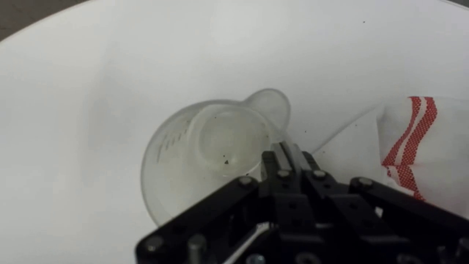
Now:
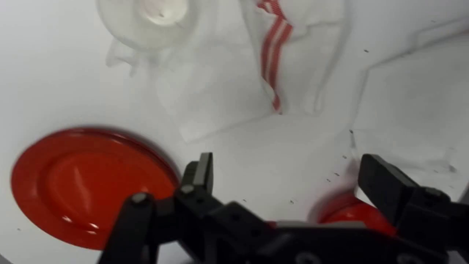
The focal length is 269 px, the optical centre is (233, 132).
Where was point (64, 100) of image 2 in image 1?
[60, 245]
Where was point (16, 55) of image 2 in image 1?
[17, 175]
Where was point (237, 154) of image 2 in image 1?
out of view
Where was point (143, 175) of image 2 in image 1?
out of view
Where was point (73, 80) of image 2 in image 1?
[83, 221]
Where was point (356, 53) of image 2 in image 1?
out of view
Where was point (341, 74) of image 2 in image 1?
out of view
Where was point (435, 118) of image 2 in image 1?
out of view
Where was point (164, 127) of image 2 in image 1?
out of view
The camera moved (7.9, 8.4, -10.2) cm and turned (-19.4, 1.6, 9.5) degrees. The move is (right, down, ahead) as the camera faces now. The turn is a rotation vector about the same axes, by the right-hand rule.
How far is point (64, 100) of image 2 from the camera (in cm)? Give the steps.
In image 1: (60, 245)
Lens distortion: small
Without the rotation = (60, 245) rotated by (19.4, -1.6, -9.5) degrees = (78, 174)
Parallax in y = 174 − 100 = 74 px
Pixels from centre = 174 − 132 = 42 px
Depth = (focal length × move down − pixels from centre × move ahead) / parallax = (269 × 8.4 − 42 × (-10.2)) / 74 = (2259.6 − (-428.4)) / 74 = 2688 / 74 = 36.3 cm
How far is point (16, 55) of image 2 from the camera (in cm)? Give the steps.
In image 1: (17, 175)
Lens distortion: small
Without the rotation = (17, 175) rotated by (19.4, -1.6, -9.5) degrees = (11, 120)
Parallax in y = 120 − 55 = 65 px
Pixels from centre = 120 − 132 = -12 px
Depth = (focal length × move down − pixels from centre × move ahead) / parallax = (269 × 8.4 − (-12) × (-10.2)) / 65 = (2259.6 − 122.4) / 65 = 2137.2 / 65 = 32.9 cm
